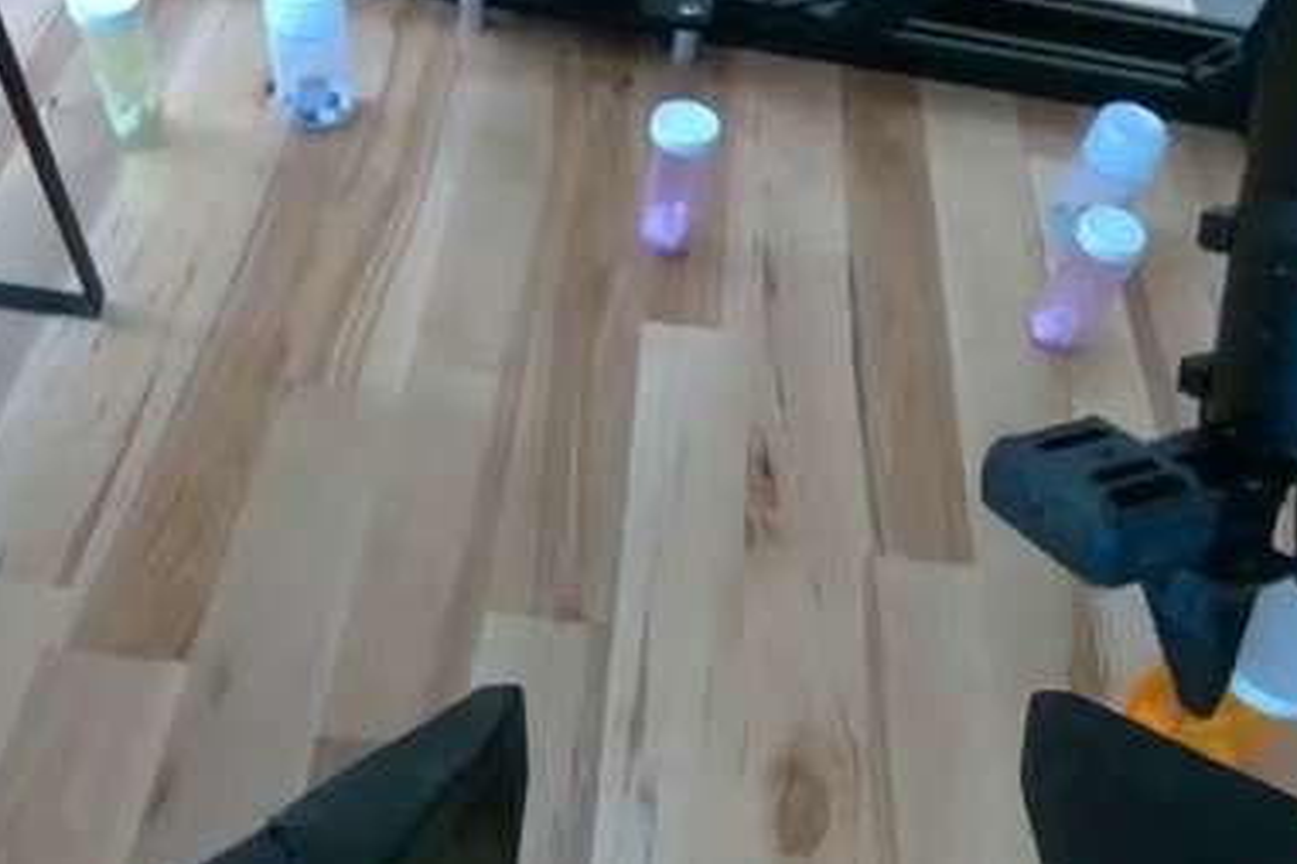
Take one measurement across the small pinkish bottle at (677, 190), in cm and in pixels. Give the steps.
Physical span: about 6.5 cm
Edges: (671, 255), (687, 99)
Span in pixels = sqrt((687 - 671)^2 + (255 - 99)^2) = 157 px
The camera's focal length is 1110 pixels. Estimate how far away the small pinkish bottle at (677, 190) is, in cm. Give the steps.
Distance = focal length * physical span / span in pixels = 1110 * 6.5 / 157 = 46.0 cm
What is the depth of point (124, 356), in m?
0.405
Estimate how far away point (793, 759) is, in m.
0.361
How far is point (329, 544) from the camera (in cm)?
37.7
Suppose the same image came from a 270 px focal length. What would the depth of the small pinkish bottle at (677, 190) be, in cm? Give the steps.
Distance = focal length * physical span / span in pixels = 270 * 6.5 / 157 = 11.2 cm
